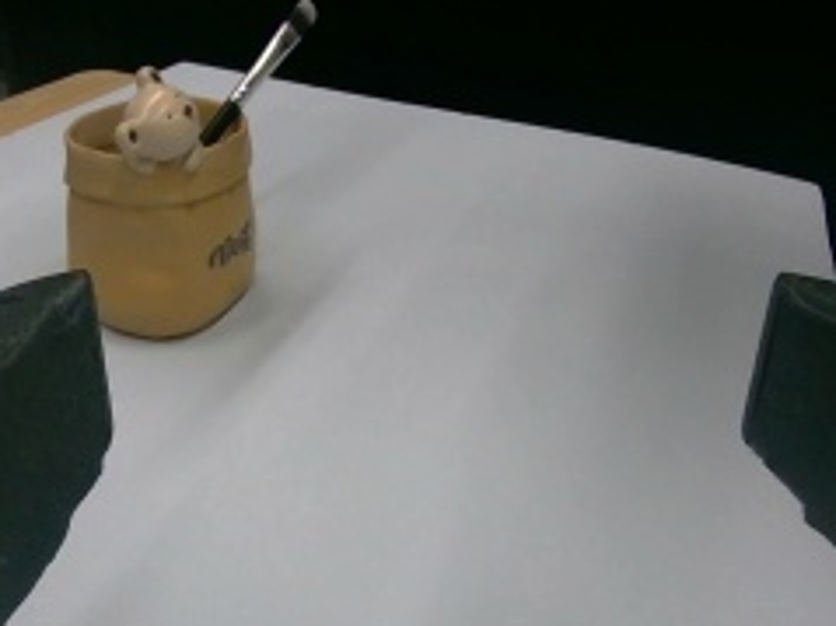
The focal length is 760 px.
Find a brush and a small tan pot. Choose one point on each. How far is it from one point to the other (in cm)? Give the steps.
Brush: pixel (229, 110), depth ≈ 32.3 cm
Small tan pot: pixel (159, 225), depth ≈ 29.2 cm
Gap in the image plane ≈ 5.8 cm
Depth gap = 32.3 - 29.2 = 3.1 cm
Distance = √(gap in the image plane² + depth gap²) = √(5.8² + 3.1²) = 6.6 cm
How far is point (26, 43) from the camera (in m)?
1.319
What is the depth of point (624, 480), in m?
0.268
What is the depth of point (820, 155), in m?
0.683
